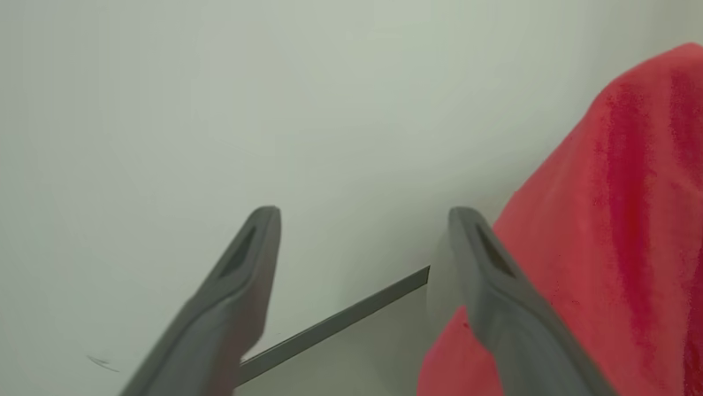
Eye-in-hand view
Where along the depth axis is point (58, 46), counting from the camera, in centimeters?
approximately 53.5 cm
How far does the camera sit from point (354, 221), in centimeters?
approximately 88.4 cm
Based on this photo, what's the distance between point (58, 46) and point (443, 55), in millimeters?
approximately 650 mm
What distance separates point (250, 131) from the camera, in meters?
approximately 0.707 m
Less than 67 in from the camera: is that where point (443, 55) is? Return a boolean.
true
